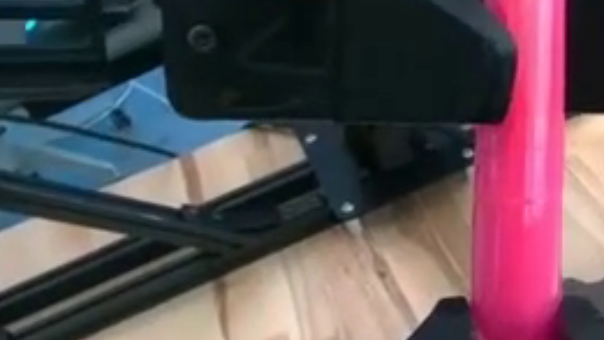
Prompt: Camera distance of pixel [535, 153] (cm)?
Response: approximately 9.4 centimetres

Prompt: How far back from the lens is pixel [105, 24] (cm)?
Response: approximately 16.4 centimetres

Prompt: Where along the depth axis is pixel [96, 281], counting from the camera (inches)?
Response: approximately 25.3 inches

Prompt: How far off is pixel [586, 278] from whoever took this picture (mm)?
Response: approximately 489 millimetres

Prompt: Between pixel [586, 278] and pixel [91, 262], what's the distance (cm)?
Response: approximately 39.6 centimetres

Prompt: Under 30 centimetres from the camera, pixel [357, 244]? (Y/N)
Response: N

